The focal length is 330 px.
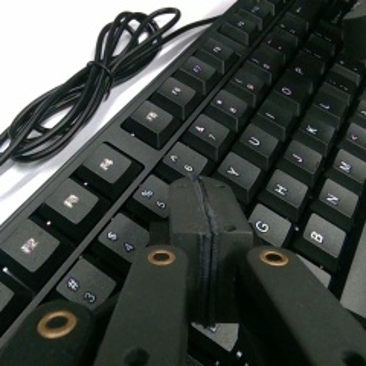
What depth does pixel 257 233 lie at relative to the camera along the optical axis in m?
0.117

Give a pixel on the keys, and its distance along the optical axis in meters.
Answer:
(240, 173), 0.129 meters

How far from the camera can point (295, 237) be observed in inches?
4.91

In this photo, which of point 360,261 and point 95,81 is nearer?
point 360,261

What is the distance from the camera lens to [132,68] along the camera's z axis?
17.4 cm

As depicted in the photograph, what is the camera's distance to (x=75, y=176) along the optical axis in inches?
4.71

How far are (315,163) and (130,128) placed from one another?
7.8 centimetres

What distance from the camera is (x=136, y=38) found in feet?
0.605

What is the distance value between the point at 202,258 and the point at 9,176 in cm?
9.9

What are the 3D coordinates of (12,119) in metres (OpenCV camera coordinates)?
(-0.079, -0.029, 0.150)

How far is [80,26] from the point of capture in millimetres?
193

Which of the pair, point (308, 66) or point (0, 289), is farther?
point (308, 66)

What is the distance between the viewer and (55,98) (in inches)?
5.89

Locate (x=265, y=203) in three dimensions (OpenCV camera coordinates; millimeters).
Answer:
(31, 8, 125)

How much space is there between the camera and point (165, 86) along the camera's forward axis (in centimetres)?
14.5

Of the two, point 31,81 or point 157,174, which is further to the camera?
point 31,81

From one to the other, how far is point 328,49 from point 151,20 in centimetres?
10.1

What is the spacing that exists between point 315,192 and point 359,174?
23mm
